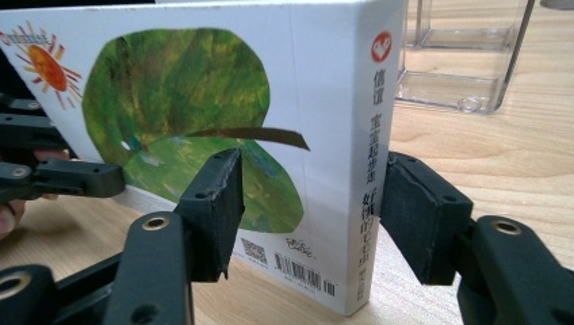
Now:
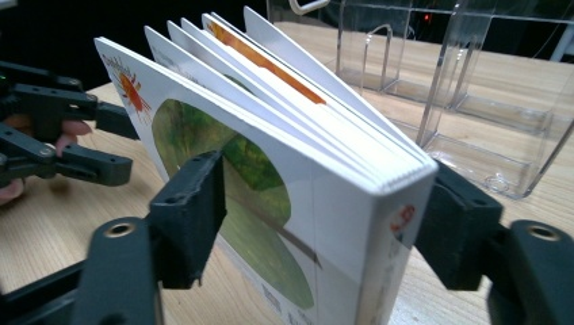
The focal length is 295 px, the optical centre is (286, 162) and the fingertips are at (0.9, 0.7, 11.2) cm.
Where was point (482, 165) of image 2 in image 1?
[454, 90]
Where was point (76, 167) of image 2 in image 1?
[58, 184]
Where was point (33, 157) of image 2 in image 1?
[6, 181]
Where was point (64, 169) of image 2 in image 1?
[45, 188]
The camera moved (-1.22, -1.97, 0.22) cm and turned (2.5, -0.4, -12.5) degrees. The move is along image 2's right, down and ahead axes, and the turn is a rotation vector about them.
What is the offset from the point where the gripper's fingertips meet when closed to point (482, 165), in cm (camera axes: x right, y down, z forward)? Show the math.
In image 1: (454, 90)
Lens distortion: small
Without the rotation = (454, 90) rotated by (-2.5, 0.4, 12.5) degrees = (466, 141)
Disparity in y = 141 - 165 = -24 px
Pixels from centre = 141 - 162 = -21 px
Depth = (focal length * move down - pixels from centre * move ahead) / disparity = (295 * (-1.97) - (-21) * 0.22) / (-24) = (-581.15 - (-4.62)) / (-24) = -576.53 / (-24) = 24.0 cm
Right of the camera ≈ 16.1 cm
Down from the camera ≈ 0.3 cm
From the fingertips = (right, down, depth) - fingertips = (16.1, 0.3, 24.0) - (0.9, 0.7, 11.2) = (15.2, -0.4, 12.8) cm
Would the fingertips close on that exact spot? no
